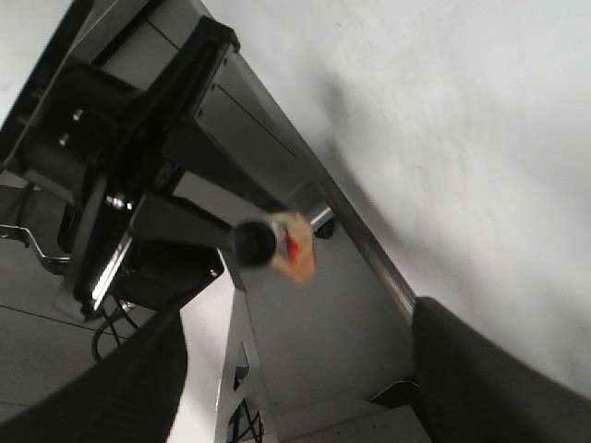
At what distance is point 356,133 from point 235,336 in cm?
32.6

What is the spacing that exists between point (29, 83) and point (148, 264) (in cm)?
29.9

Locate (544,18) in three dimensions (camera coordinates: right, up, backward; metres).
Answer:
(0.086, 0.067, -0.159)

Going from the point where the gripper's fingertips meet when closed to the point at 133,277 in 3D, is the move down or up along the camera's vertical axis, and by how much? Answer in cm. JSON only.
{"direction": "down", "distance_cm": 3.6}

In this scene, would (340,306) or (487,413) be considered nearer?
(487,413)

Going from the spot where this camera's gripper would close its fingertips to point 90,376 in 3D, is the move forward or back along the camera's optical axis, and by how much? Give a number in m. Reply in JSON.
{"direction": "back", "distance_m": 0.038}

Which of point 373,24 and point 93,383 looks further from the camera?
point 373,24

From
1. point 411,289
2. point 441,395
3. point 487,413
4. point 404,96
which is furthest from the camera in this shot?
point 411,289

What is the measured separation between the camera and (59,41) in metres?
0.17

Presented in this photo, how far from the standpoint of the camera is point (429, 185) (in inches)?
9.32

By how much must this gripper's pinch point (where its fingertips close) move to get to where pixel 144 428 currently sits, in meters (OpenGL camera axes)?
(-0.029, -0.009, 0.032)

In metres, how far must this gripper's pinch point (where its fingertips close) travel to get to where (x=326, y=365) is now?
1.25

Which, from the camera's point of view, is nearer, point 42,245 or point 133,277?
point 42,245

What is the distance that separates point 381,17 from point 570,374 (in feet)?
0.63

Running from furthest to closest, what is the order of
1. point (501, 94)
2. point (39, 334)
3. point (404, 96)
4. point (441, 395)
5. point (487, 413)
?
point (39, 334) → point (404, 96) → point (501, 94) → point (441, 395) → point (487, 413)

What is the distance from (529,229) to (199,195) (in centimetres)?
15.8

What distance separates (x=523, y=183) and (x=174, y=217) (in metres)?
0.15

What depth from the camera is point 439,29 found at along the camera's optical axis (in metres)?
0.21

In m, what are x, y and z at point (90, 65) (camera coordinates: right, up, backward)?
(-0.096, 0.067, -0.210)

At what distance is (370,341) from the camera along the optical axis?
49.12 inches

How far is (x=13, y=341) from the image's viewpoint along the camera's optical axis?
126.8cm

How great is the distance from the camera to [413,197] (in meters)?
0.25

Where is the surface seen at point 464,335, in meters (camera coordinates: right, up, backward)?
(0.033, -0.025, -0.092)

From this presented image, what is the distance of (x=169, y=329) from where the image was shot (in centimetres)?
9.8

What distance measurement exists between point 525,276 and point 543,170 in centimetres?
4.7

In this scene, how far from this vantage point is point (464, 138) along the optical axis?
8.12 inches

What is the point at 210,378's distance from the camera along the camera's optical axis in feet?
1.76
